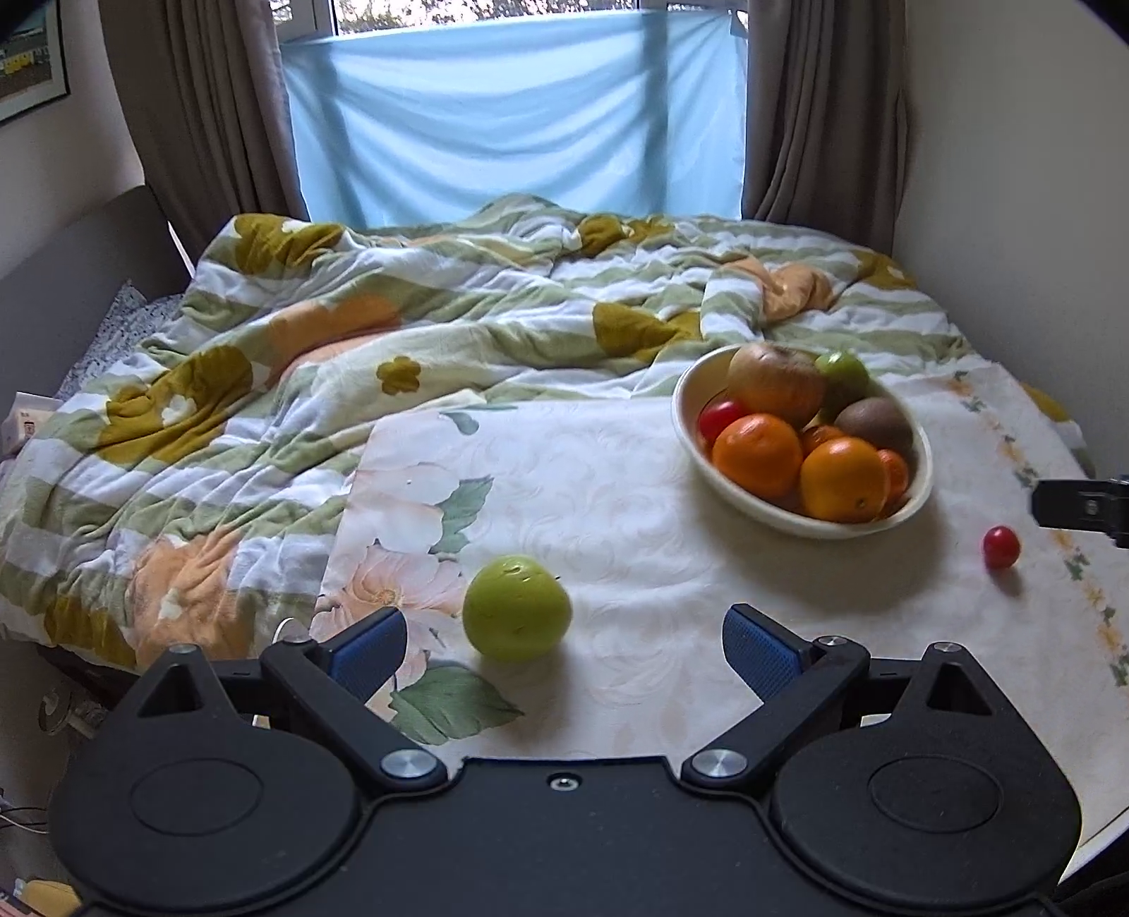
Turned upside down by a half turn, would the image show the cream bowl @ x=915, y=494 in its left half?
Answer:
yes
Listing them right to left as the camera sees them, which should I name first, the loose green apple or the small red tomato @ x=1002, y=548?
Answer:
the small red tomato
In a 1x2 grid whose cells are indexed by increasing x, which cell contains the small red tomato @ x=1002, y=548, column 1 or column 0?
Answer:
column 1
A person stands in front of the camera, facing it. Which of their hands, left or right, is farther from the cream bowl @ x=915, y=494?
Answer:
right
